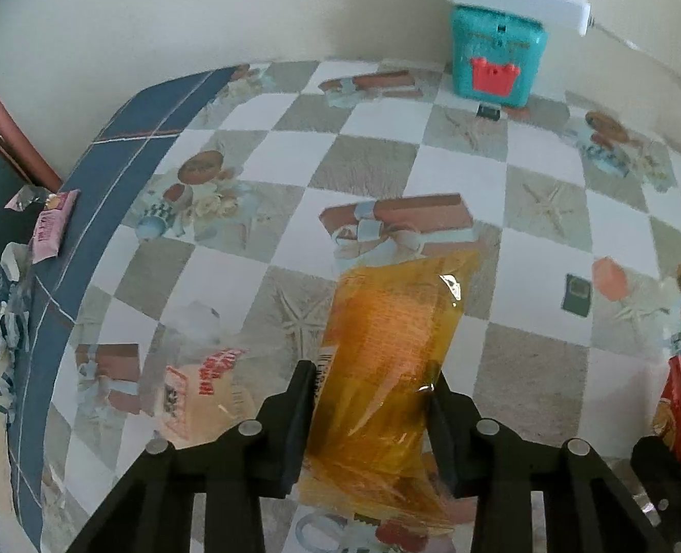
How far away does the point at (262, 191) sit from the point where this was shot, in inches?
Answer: 8.7 inches.
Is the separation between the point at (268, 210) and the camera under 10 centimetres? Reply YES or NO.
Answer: NO.
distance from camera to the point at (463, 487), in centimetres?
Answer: 5.9 centimetres.
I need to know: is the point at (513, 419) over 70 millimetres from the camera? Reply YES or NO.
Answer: YES.
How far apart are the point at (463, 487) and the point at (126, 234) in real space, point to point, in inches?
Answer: 11.8 inches.
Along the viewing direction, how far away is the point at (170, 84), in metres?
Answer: 0.381 metres.
